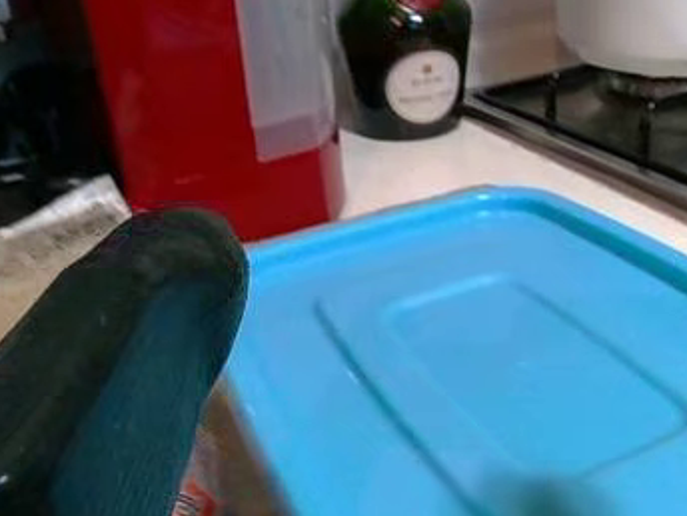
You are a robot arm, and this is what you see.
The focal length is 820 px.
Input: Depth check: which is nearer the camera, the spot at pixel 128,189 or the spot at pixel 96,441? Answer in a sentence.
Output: Of the spot at pixel 128,189 and the spot at pixel 96,441, nearest the camera position is the spot at pixel 96,441.
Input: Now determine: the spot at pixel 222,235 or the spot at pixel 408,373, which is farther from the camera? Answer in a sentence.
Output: Depth comparison of the spot at pixel 222,235 and the spot at pixel 408,373: the farther is the spot at pixel 408,373.
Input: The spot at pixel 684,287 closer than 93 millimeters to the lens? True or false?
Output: false
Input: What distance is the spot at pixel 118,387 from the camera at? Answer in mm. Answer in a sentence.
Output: Relative to the camera, the spot at pixel 118,387 sits at a depth of 70 millimeters.
